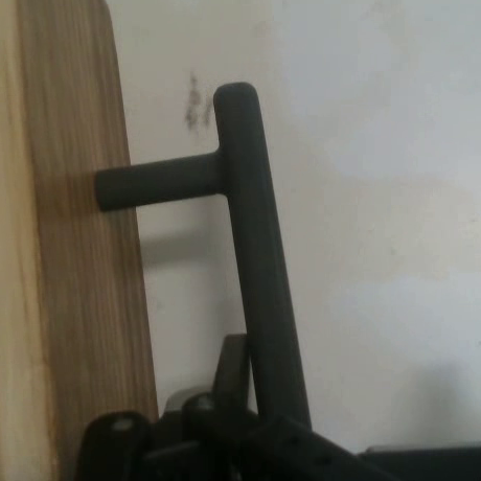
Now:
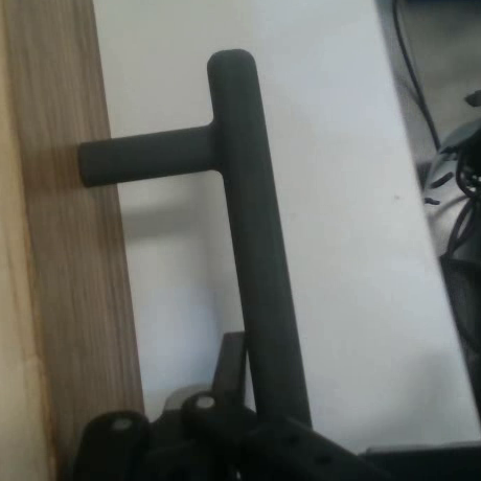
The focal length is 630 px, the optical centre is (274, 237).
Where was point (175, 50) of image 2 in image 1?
[352, 69]
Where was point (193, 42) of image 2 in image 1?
[369, 60]
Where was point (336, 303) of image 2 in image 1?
out of view
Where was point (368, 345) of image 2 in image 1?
out of view
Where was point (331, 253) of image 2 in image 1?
out of view
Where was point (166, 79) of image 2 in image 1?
[345, 96]
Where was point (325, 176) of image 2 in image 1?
out of view
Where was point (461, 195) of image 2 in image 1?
out of view
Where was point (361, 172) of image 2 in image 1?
out of view
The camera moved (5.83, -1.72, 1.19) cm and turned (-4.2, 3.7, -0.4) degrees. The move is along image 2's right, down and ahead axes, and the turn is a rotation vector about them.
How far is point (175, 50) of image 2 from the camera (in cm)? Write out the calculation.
Match in image 1: (352, 69)
Lens distortion: small
With the camera's turn undone = (352, 69) rotated by (4.2, -3.7, 0.4) degrees = (314, 20)
Disparity in x = 314 - 175 = 139 px
Pixels from centre = 314 - 274 = 40 px
Depth = (focal length * move right - pixels from centre * move ahead) / disparity = (630 * 5.83 - 40 * 1.19) / 139 = (3672.9 - 47.6) / 139 = 3625.3 / 139 = 26.1 cm
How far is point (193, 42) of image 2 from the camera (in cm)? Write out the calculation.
Match in image 1: (369, 60)
Lens distortion: small
With the camera's turn undone = (369, 60) rotated by (4.2, -3.7, 0.4) degrees = (331, 11)
Disparity in x = 331 - 193 = 138 px
Pixels from centre = 331 - 274 = 57 px
Depth = (focal length * move right - pixels from centre * move ahead) / disparity = (630 * 5.83 - 57 * 1.19) / 138 = (3672.9 - 67.83) / 138 = 3605.07 / 138 = 26.1 cm
